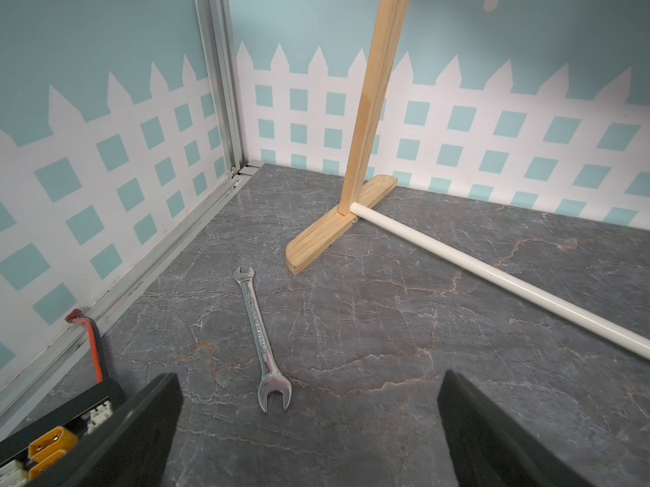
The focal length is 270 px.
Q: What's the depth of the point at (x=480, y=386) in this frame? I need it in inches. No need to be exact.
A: 8 in
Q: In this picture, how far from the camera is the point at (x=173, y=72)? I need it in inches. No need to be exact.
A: 13 in
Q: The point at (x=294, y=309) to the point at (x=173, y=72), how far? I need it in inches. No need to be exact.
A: 13 in
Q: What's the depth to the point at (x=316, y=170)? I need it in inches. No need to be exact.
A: 19 in
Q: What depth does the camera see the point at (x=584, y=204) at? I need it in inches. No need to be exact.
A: 16 in
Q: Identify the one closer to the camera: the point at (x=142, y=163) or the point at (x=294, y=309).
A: The point at (x=294, y=309)
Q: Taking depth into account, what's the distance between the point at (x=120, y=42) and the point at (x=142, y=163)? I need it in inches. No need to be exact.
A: 5 in
